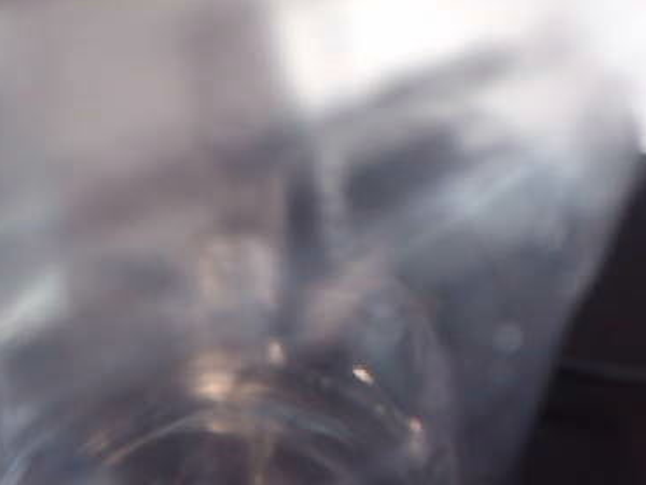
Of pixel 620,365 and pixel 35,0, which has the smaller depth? pixel 620,365
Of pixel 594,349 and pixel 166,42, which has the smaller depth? pixel 594,349
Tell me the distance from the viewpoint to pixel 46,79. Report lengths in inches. approximately 8.6 in
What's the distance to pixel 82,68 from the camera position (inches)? approximately 8.7 in
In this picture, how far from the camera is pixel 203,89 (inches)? approximately 8.8 in
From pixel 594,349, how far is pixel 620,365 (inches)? approximately 0.2 in
